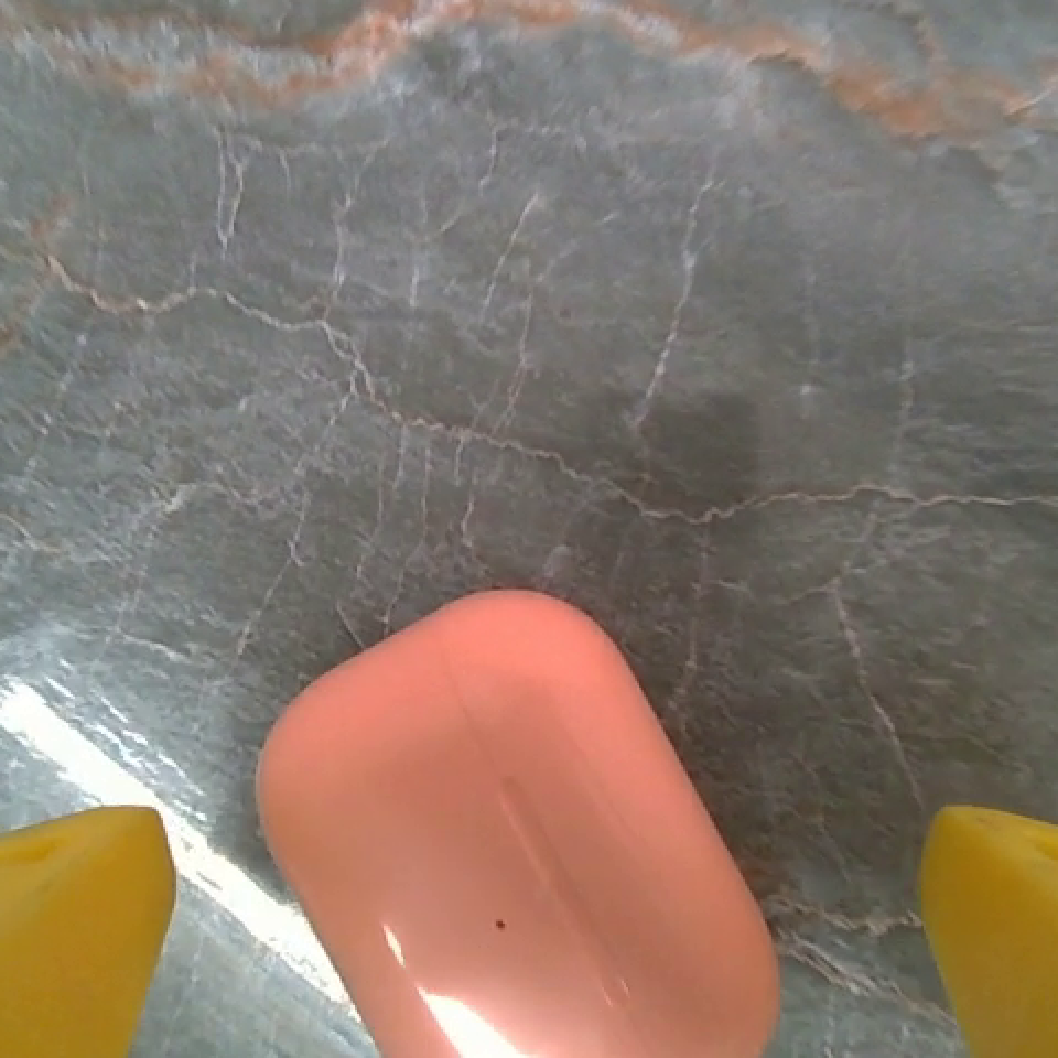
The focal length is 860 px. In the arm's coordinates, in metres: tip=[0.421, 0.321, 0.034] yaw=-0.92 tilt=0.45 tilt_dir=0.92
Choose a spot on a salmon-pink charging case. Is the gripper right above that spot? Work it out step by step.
Salmon-pink charging case: at (512, 849)
Where the gripper would land: (545, 845)
Offset right in the picture ≈ -0.002 m
Offset up in the picture ≈ 0.002 m
Picture right, in the arm's axes = (cos(yaw), sin(yaw)) = (cos(-0.92), sin(-0.92)) = (0.606, -0.796)
Picture up, in the arm's axes = (-sin(yaw), cos(yaw)) = (0.796, 0.606)
Move = offset right · picture right + offset up · picture up = -0.002 · (0.606, -0.796) + 0.002 · (0.796, 0.606) = (0.000, 0.003) m
New position = tip + move = (0.421, 0.321) + (0.000, 0.003) = (0.421, 0.324) m
Distance to move = √(0.000² + 0.003²) = 0.003 m
Lined up (within 0.02 m)? 0.003 < 0.02, so yes
